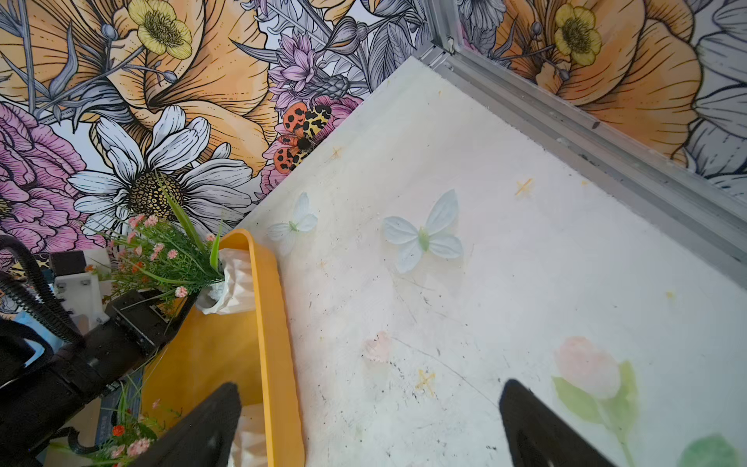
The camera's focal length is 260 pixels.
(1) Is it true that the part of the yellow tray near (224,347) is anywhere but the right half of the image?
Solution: yes
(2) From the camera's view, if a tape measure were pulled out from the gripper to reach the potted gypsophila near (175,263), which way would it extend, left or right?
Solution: left
